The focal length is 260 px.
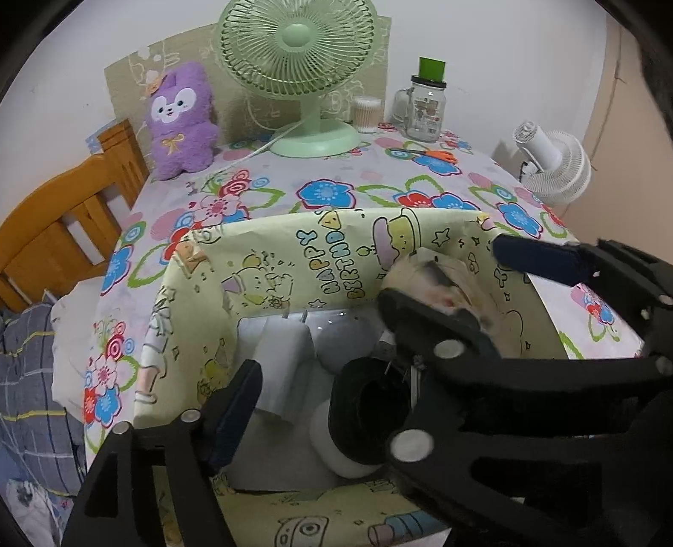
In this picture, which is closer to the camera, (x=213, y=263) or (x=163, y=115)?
(x=213, y=263)

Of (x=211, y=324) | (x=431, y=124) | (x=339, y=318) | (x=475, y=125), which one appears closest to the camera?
(x=211, y=324)

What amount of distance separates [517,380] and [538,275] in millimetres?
93

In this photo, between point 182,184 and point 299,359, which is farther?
point 182,184

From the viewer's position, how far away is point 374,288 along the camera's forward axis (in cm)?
18.5

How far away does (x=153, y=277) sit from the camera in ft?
0.803

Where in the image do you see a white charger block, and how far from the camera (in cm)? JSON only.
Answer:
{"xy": [285, 364], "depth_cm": 13.6}

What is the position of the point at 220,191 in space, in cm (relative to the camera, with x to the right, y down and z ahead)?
(-17.1, -12.3, 34.9)

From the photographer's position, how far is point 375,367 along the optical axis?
0.153 meters

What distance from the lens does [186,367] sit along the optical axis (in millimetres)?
109

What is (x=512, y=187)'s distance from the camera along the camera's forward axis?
0.383 metres

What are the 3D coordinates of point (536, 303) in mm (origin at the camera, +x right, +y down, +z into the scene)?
(105, 13, 108)

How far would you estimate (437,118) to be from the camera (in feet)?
1.432

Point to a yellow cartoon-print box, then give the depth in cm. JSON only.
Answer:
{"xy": [294, 248], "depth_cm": 15.2}

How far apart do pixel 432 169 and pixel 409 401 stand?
0.373m

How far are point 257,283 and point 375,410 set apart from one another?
0.109 m

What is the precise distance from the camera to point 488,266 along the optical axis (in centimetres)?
14.5

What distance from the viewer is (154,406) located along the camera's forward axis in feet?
0.258

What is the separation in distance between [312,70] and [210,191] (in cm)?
22.9
